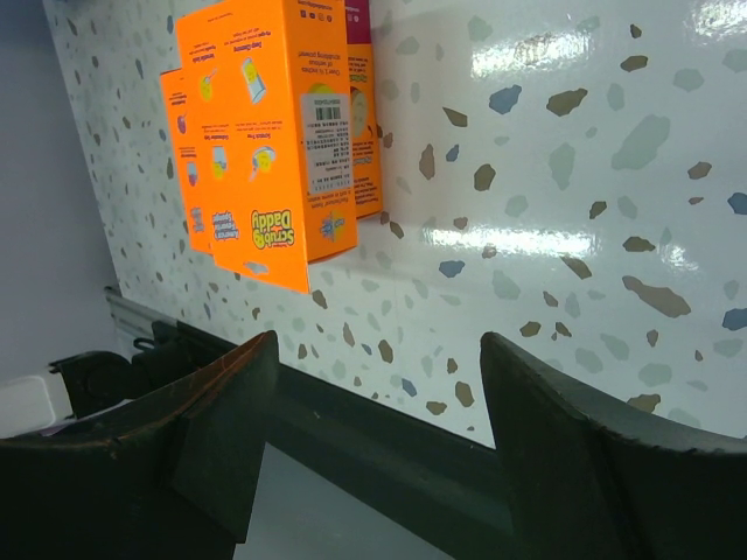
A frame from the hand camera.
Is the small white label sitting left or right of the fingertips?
My answer: left.
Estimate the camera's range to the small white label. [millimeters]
About 234 mm.
